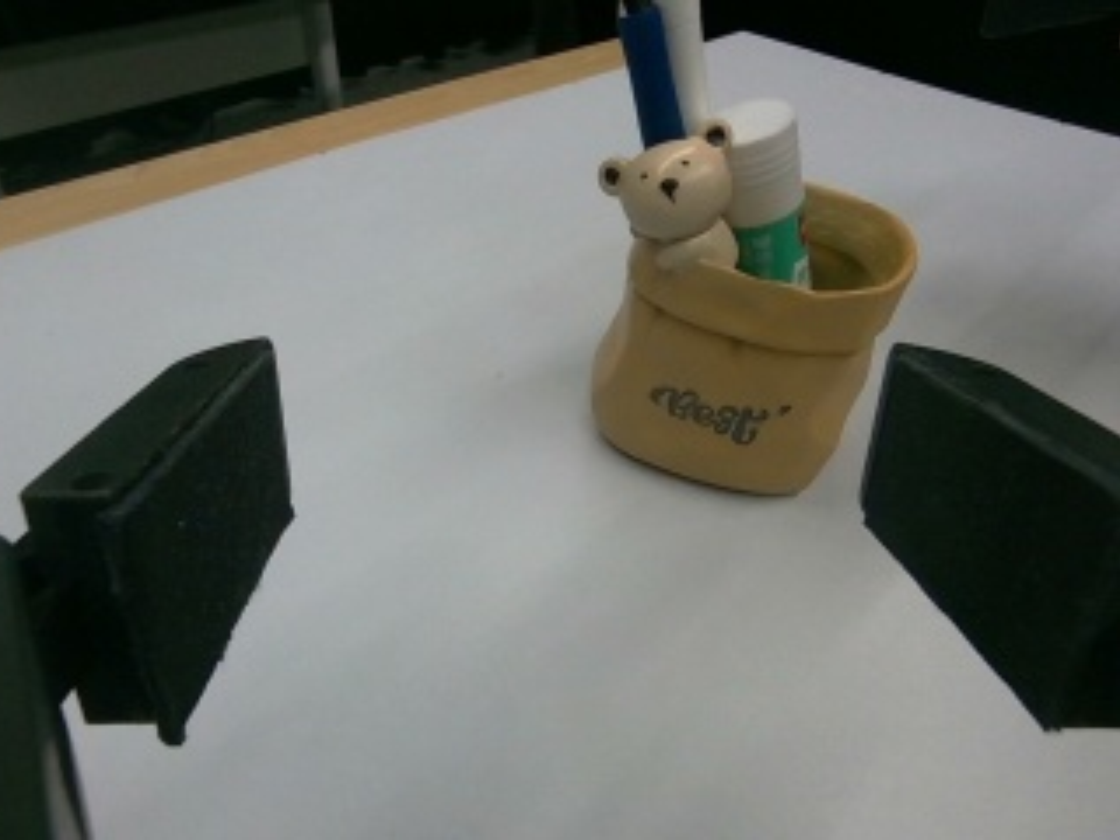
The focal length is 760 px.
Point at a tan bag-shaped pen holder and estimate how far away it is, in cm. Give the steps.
Position in the image: (736, 351)
Opposite edges: (630, 278), (862, 377)
Span in the image = sqrt((862 - 630)**2 + (377 - 278)**2) = 252 px
Actual span ~ 7.1 cm
Distance = focal length * actual span / span in the image = 760 * 7.1 / 252 = 21.4 cm
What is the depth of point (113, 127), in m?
1.903
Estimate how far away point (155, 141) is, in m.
1.891
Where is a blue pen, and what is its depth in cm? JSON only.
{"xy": [649, 43], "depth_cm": 19.6}
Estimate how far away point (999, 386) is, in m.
0.090
